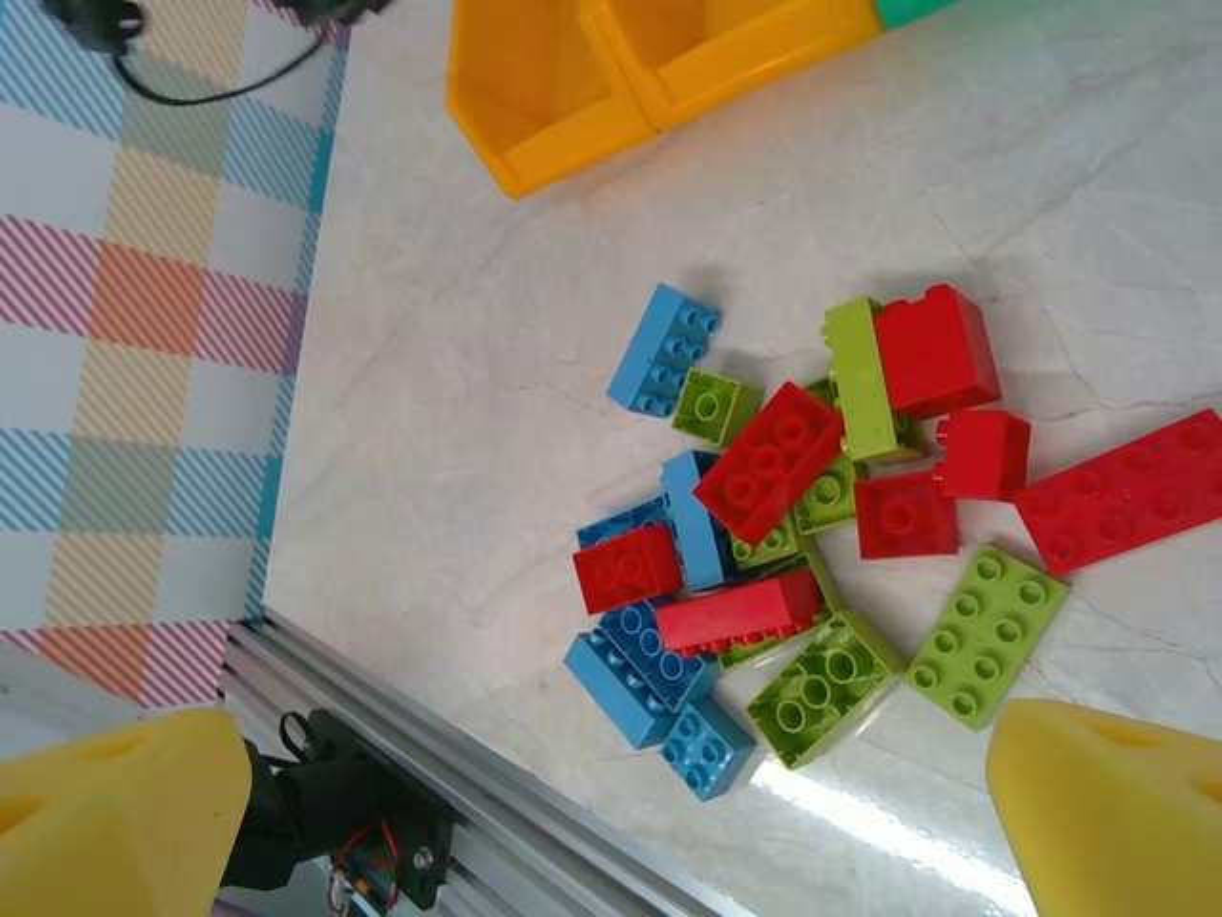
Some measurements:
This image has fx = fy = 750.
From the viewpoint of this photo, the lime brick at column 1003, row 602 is 27.1 cm away.
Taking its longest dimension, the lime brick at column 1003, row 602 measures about 6.2 cm.
